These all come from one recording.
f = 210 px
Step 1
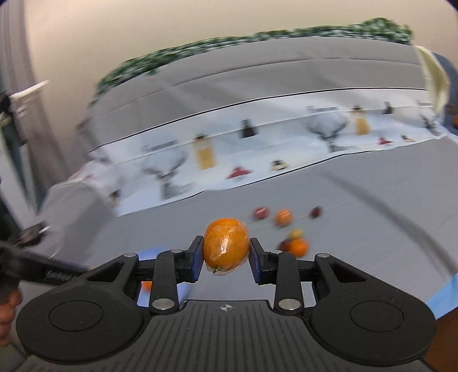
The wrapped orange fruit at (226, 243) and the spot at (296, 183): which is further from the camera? The spot at (296, 183)
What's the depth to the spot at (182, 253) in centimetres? 10.4 cm
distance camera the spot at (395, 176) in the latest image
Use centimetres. 48.9 cm
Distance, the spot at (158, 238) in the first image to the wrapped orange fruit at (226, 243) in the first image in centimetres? 45.9 cm
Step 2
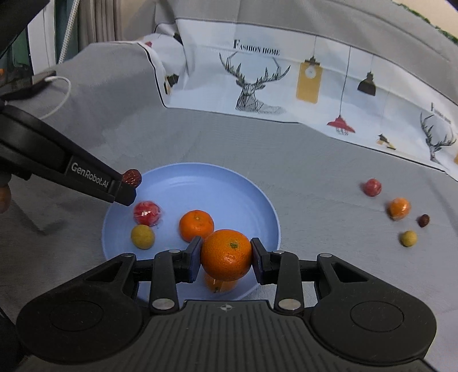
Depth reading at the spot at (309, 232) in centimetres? 25.8 cm
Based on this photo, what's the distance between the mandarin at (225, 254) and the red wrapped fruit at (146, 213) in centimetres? 14.1 cm
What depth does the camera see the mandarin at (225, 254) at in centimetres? 11.9 cm
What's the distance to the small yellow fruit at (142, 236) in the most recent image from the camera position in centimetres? 21.1 cm
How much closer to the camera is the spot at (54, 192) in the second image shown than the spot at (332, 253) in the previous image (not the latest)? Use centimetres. 14.0 cm
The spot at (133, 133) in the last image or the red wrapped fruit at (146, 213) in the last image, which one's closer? The red wrapped fruit at (146, 213) in the last image
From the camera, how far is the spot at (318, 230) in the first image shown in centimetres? 43.1 cm
